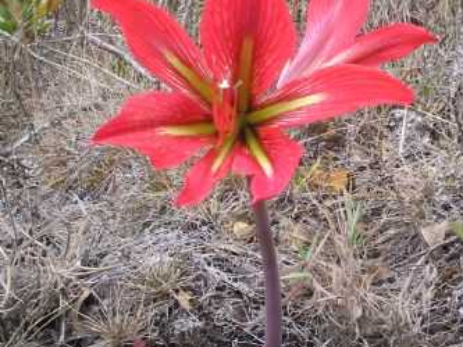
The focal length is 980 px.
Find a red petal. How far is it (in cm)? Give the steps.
Pixel: (338, 93)
Endpoints: (256, 108), (406, 85)
Size in the image = sqrt((406 - 256)^2 + (108 - 85)^2) = 152 px
Actual size: about 9.7 cm
Depth = focal length * actual size / size in the image = 980 * 9.7 / 152 = 62.5 cm
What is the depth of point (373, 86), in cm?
61.7
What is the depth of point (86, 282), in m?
0.99
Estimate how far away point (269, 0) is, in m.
0.66
